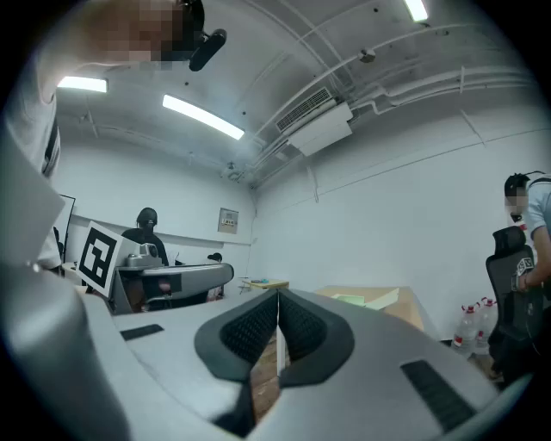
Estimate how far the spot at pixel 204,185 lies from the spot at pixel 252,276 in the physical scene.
2.399m.
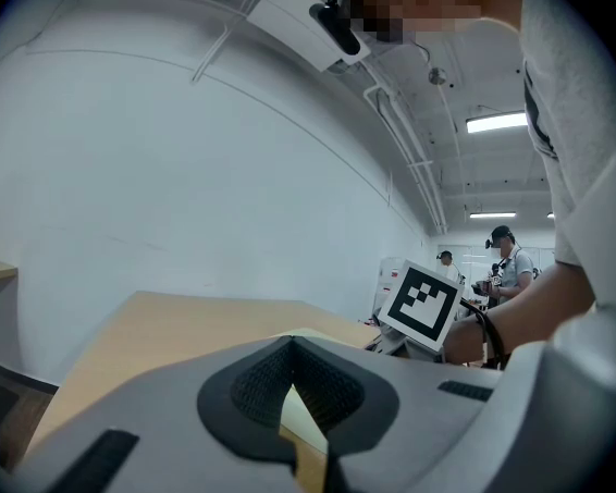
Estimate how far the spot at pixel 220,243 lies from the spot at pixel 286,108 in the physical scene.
1.244m.
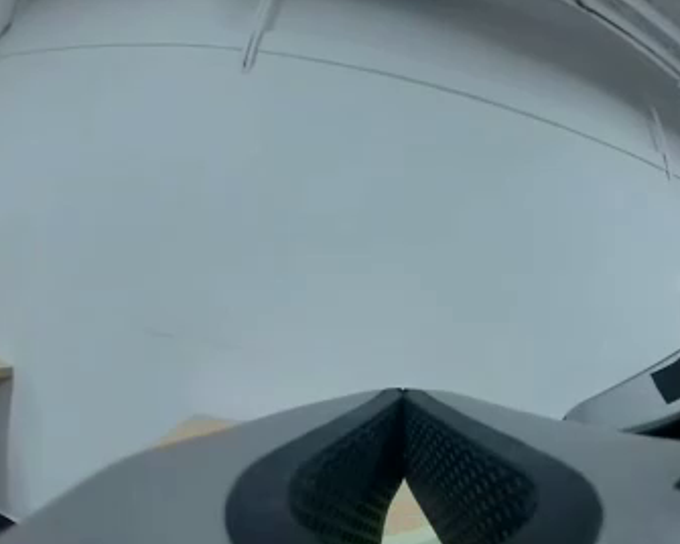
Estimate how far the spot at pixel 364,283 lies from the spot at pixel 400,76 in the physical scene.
0.962m.
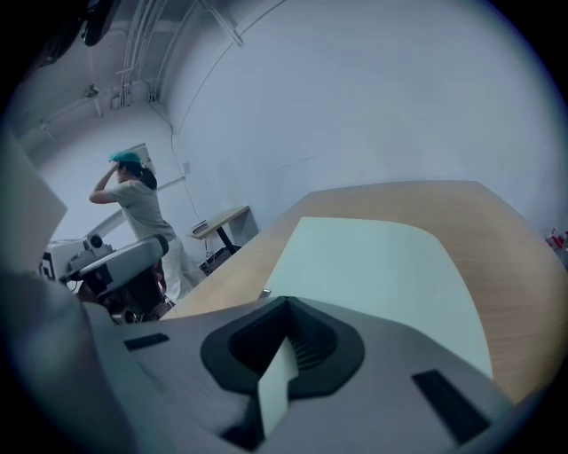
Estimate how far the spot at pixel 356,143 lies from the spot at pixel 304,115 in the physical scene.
0.352m.
